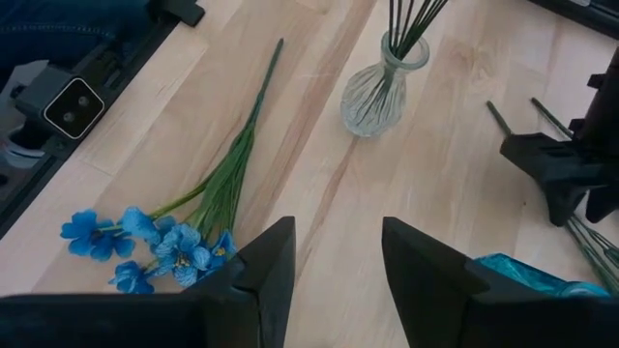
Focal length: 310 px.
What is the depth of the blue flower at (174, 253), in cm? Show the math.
Physical span ≈ 2.5 cm
Endpoints: (161, 243), (197, 269)
Span in pixels = √((197 - 161)² + (269 - 243)²) = 44 px
Depth = focal length × physical span / span in pixels = 310 × 2.5 / 44 = 17.6 cm
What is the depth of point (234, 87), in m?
0.324
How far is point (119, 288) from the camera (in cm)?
21.6
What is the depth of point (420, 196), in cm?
31.4
